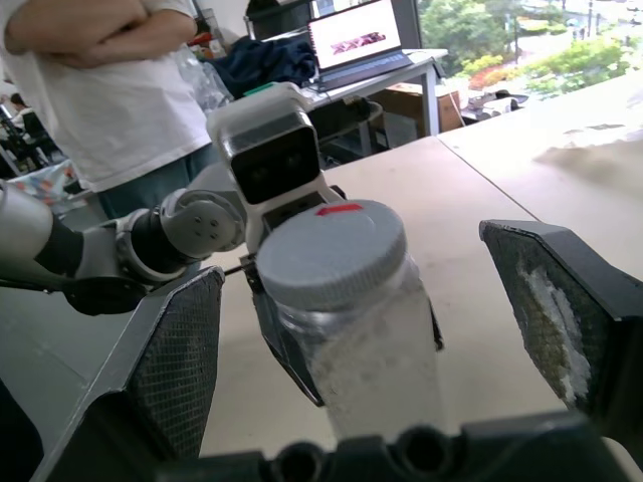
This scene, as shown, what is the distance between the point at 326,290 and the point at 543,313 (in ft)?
0.16

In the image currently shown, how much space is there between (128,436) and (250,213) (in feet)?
0.47

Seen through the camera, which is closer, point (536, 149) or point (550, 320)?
point (550, 320)

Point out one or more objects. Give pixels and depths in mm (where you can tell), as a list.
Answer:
- laptop [357, 40]: 1510 mm
- person [100, 90]: 872 mm
- jar [363, 351]

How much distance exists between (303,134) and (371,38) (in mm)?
1525

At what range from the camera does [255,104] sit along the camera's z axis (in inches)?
7.24

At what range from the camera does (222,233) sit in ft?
0.94

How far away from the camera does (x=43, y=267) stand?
0.941 feet

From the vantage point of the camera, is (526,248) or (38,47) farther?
(38,47)

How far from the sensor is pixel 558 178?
455 millimetres

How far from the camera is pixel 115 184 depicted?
0.91 metres

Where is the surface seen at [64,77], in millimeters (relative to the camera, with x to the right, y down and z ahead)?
(-552, -359, 850)

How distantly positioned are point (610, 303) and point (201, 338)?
0.07m

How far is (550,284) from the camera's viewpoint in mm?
72

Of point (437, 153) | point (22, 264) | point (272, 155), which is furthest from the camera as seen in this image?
point (437, 153)

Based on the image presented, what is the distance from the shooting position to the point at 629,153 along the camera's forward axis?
45.2cm

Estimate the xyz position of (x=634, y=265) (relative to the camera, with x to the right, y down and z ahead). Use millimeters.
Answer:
(264, 20, 322)

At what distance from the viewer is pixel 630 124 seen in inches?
19.31
